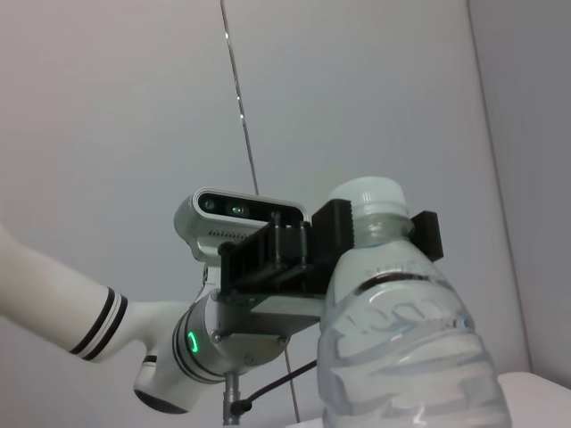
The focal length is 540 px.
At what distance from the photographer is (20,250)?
0.379 metres

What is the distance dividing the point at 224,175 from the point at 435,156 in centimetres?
31.5

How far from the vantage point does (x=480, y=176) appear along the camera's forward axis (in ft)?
2.688

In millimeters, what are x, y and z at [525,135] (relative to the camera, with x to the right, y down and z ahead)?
(314, -108, 733)

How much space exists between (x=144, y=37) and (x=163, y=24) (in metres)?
0.030

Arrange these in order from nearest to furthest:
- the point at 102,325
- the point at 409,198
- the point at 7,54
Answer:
the point at 102,325 < the point at 7,54 < the point at 409,198

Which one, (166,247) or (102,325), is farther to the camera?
(166,247)

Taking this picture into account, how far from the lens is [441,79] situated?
2.655ft

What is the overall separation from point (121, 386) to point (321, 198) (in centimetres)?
37.1

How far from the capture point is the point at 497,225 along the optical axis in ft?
2.700

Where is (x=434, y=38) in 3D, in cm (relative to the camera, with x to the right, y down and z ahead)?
(21.2, -26.3, 80.8)

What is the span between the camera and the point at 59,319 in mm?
379

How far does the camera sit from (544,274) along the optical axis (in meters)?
0.744

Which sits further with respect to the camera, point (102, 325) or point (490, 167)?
point (490, 167)

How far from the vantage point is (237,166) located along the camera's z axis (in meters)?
0.749

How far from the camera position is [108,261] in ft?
2.354

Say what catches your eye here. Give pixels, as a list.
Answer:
- bottle (402, 348)

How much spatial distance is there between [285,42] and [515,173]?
37.4 centimetres
